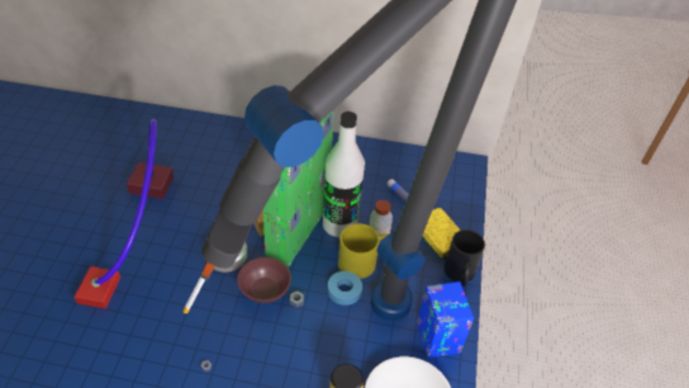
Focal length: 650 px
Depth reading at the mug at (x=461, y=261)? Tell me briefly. 128 cm or so.
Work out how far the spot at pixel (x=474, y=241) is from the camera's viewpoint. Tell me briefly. Estimated at 132 cm.
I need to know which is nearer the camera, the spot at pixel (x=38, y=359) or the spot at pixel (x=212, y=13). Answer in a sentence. That would be the spot at pixel (x=38, y=359).
